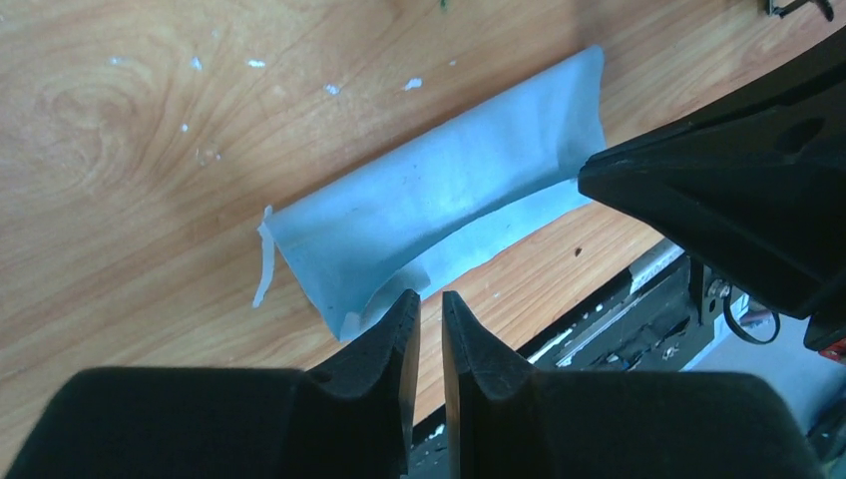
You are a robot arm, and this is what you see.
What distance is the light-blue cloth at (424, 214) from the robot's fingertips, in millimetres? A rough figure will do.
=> around 30 mm
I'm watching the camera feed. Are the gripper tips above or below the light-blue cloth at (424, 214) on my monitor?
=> below
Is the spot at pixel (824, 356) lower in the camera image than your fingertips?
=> yes
